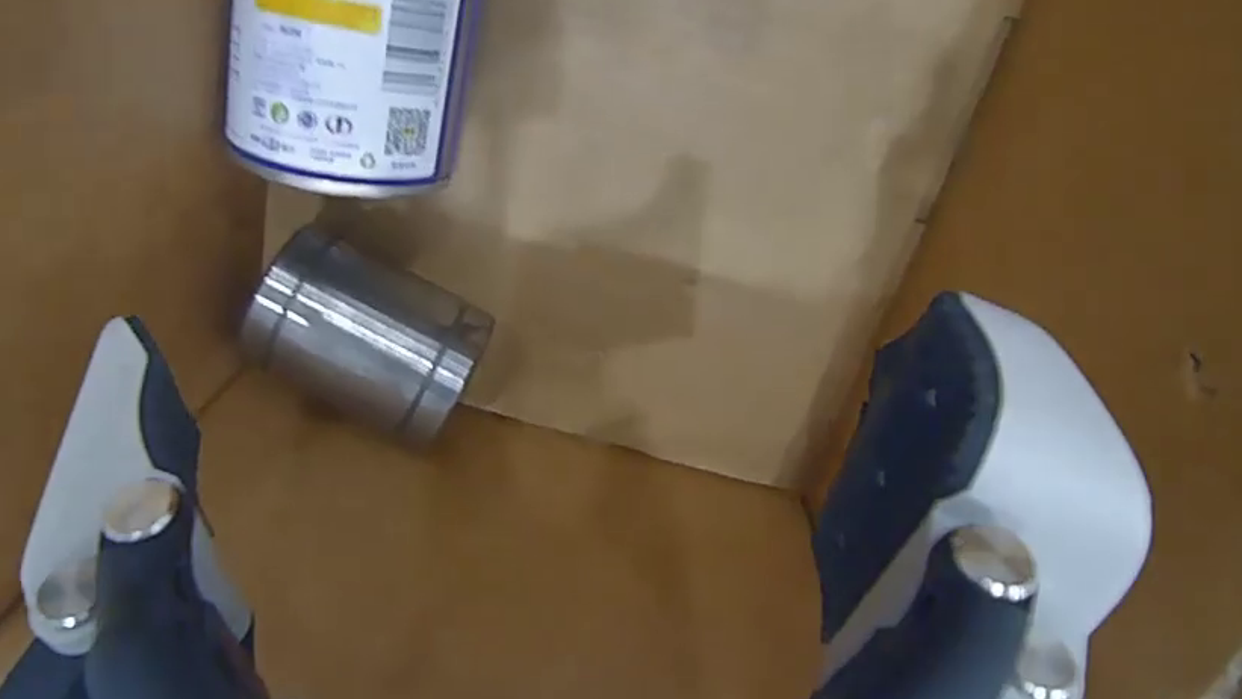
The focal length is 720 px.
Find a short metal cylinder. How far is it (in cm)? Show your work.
Location: (365, 356)
Edges: (261, 282), (466, 388)
Size in pixels = sqrt((466 - 261)^2 + (388 - 282)^2) = 231 px
Physical size ≈ 6.9 cm
Distance = focal length * physical size / size in pixels = 720 * 6.9 / 231 = 21.5 cm
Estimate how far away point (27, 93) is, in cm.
13.2
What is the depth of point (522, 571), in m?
0.210
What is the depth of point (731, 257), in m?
0.244
